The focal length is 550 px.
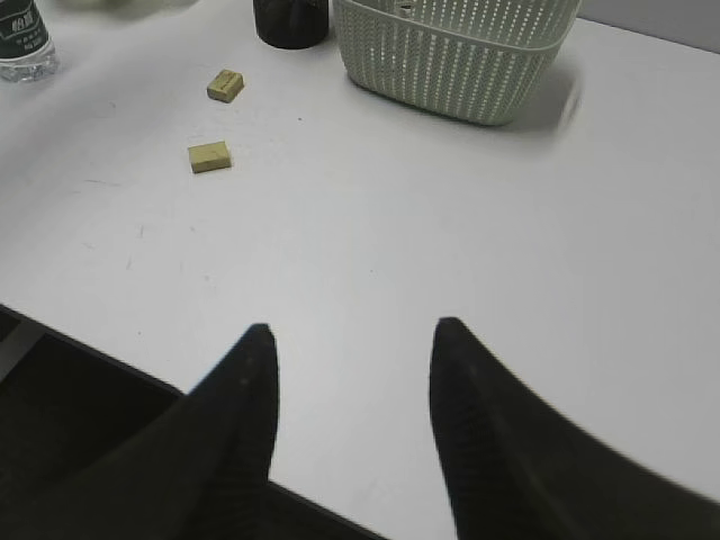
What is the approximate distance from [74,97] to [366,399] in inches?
15.52

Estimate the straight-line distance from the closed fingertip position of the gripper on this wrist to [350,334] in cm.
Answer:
25.9

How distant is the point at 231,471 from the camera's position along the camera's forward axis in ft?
0.263

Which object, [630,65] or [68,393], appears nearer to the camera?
[630,65]

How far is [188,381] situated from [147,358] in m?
0.034

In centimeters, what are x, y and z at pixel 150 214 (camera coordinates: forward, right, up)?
(43.7, -16.7, 2.8)

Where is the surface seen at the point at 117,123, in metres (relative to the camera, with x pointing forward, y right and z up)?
(0.497, -0.219, 0.113)

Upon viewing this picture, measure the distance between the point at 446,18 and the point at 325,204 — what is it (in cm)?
27.3

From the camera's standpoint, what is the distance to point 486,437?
82 millimetres

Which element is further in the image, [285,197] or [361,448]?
[285,197]

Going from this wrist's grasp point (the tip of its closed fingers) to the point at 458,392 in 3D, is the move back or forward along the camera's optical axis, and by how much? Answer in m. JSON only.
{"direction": "back", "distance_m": 0.023}

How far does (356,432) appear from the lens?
13.30 inches

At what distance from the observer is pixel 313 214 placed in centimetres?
44.2

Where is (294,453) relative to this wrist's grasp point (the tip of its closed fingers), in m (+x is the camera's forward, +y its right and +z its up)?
(0.208, -0.039, -0.096)

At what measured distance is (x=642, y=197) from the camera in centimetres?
46.2

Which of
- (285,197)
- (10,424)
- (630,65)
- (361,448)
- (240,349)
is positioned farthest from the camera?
(10,424)

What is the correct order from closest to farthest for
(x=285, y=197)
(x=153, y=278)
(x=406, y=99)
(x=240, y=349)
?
(x=240, y=349) < (x=153, y=278) < (x=285, y=197) < (x=406, y=99)

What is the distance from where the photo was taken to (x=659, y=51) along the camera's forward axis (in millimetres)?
588

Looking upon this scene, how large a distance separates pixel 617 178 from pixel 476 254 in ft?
0.509

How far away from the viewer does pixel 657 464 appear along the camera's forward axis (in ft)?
1.088

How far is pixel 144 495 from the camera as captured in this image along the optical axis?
63 mm

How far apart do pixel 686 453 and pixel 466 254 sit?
0.614 feet

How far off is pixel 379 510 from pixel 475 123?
1.126 ft

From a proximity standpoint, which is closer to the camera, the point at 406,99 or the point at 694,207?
the point at 694,207

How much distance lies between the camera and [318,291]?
0.397 meters

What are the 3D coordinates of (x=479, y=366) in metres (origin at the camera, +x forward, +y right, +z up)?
(0.096, 0.020, -0.020)

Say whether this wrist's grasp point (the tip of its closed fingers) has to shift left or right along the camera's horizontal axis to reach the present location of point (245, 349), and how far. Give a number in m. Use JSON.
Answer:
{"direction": "left", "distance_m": 0.021}
